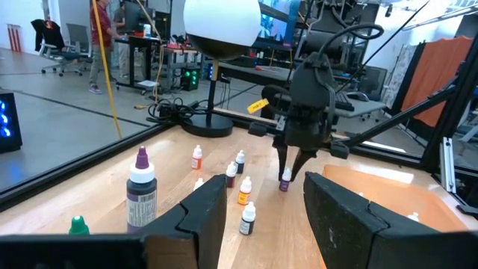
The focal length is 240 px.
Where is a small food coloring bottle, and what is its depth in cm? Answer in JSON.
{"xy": [246, 186], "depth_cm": 39.7}
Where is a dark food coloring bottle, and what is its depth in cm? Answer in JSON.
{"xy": [241, 157], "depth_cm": 49.5}
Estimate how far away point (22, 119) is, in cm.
267.2
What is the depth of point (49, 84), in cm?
416.3
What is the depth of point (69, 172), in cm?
40.1
